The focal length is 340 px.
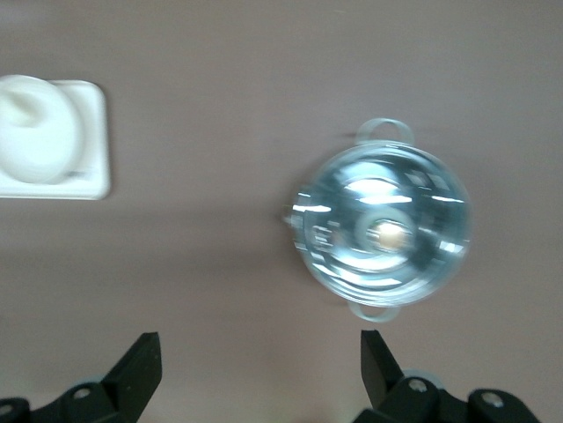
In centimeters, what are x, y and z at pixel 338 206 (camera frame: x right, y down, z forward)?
(9.5, -1.1, 59.6)

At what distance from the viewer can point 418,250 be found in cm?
56.9

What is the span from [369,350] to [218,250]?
1.812 ft

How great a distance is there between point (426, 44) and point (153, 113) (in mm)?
496

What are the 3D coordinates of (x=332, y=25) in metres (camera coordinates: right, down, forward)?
(0.083, -0.319, 0.578)

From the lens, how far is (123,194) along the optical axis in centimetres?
66.0

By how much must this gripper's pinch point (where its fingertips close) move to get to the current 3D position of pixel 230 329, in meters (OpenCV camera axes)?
(-0.096, 0.174, 0.521)

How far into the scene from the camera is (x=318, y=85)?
0.596 m

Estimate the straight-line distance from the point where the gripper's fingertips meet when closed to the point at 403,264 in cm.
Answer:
45.8

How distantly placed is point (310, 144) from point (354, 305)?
1.033 feet

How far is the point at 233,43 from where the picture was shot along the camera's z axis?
1.960ft

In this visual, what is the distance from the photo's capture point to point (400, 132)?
595 millimetres

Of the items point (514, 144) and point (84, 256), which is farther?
point (84, 256)

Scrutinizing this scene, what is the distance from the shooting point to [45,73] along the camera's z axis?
0.636 meters

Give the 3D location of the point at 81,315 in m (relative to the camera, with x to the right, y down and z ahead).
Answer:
(-0.427, 0.217, 0.711)

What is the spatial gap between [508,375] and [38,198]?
3.234ft

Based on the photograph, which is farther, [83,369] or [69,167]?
[83,369]

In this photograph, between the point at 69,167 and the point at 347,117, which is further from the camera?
the point at 69,167

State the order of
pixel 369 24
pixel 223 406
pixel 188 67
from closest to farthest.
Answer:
pixel 369 24 → pixel 188 67 → pixel 223 406

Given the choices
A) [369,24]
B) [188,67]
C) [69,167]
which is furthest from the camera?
[69,167]

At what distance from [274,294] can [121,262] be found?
314mm

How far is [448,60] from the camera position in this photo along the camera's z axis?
0.570m

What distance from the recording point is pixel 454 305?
0.635 metres

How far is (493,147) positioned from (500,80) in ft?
0.363

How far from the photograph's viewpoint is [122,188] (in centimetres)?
65.9

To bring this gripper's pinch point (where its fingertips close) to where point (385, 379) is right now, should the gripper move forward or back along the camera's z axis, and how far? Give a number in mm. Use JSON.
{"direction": "back", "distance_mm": 50}

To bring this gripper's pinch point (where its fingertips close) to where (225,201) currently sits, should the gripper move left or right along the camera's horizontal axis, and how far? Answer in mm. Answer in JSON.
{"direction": "left", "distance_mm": 99}
